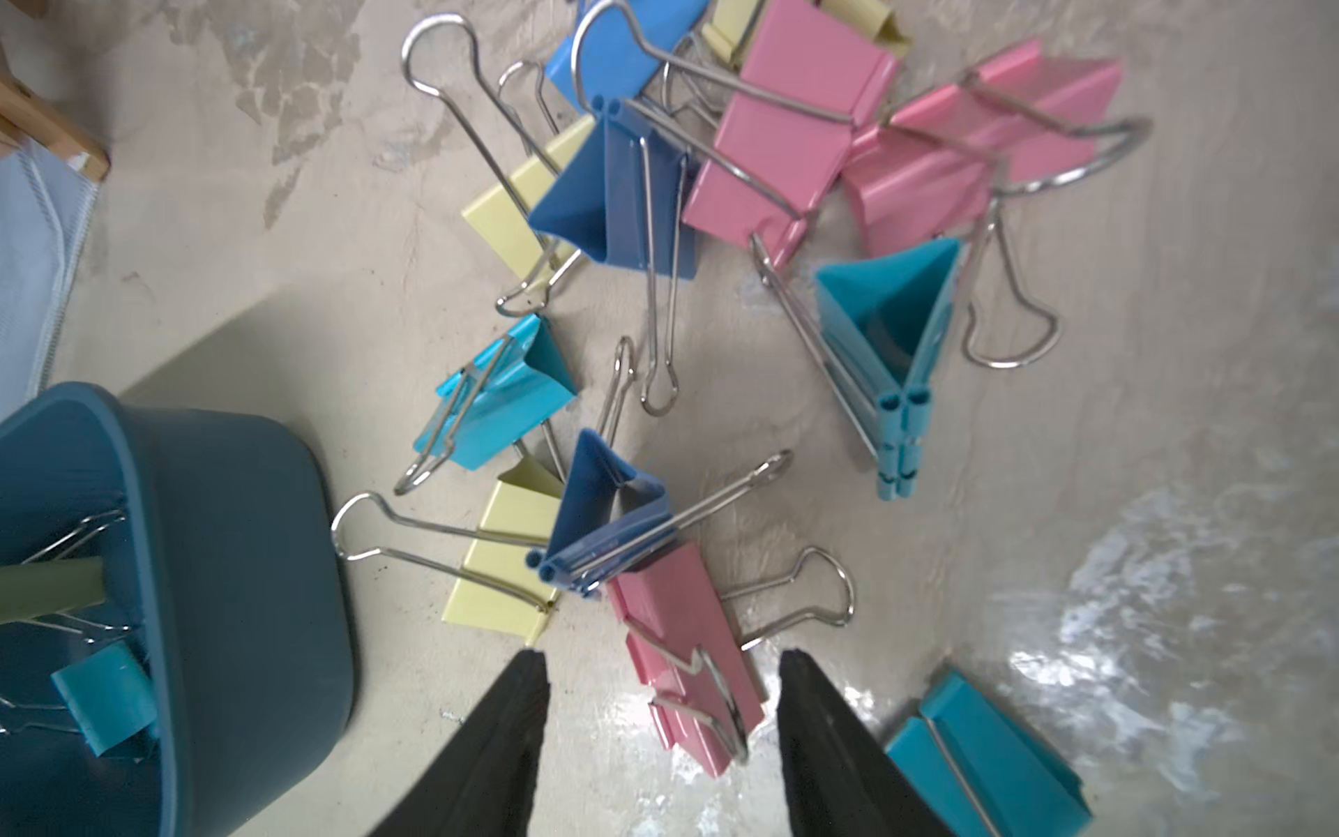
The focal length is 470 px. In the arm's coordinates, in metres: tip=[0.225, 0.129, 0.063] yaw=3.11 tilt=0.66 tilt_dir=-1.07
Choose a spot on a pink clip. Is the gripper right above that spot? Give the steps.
Pink clip: pixel (695, 630)
Going straight down, the gripper lands at: (718, 618)
Gap right in the picture ≈ -0.005 m
Gap up in the picture ≈ -0.002 m
Picture right, in the arm's axes = (cos(yaw), sin(yaw)) = (cos(3.11), sin(3.11)) = (-1.000, 0.032)
Picture up, in the arm's axes = (-sin(yaw), cos(yaw)) = (-0.032, -1.000)
Move = gap right · picture right + gap up · picture up = -0.005 · (-1.000, 0.032) + (-0.002) · (-0.032, -1.000) = (0.005, 0.002) m
New position = tip + move = (0.225, 0.129) + (0.005, 0.002) = (0.230, 0.131) m
Length of the move = √(0.005² + 0.002²) = 0.005 m
Lined up (within 0.02 m)? 0.005 < 0.02, so yes
